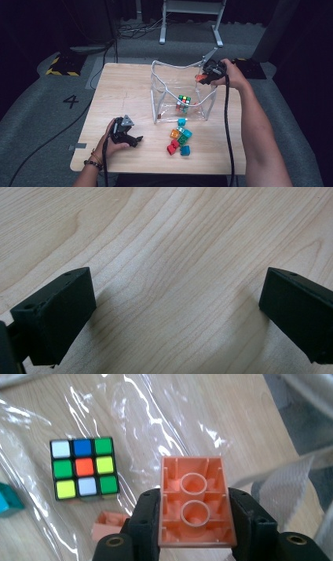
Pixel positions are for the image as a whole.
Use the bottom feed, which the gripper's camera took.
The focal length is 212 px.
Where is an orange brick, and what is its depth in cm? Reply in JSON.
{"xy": [194, 503], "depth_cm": 9.2}
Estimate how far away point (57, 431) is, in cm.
24.2
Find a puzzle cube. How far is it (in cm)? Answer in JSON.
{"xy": [84, 468], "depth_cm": 19.1}
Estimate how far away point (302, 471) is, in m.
0.11
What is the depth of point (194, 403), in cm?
29.4
